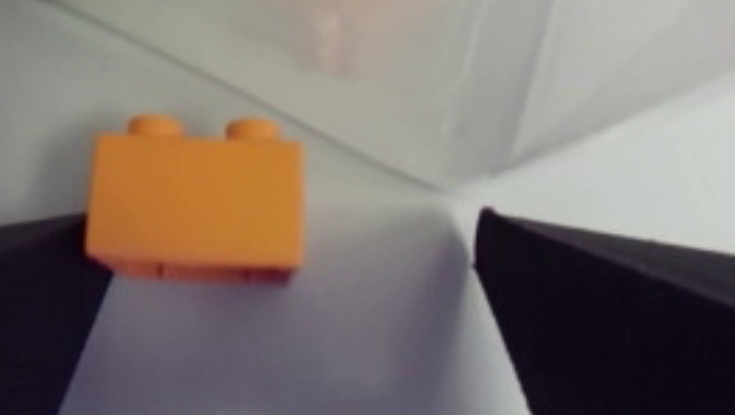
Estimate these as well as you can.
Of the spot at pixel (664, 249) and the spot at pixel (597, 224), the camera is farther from the spot at pixel (597, 224).
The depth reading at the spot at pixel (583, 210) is 5.2 inches.
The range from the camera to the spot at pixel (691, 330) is 2.3 inches.
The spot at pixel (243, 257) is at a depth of 3.5 inches.
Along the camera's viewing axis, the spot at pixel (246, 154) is 3.6 inches out.
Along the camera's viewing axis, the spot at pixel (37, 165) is 4.5 inches out.
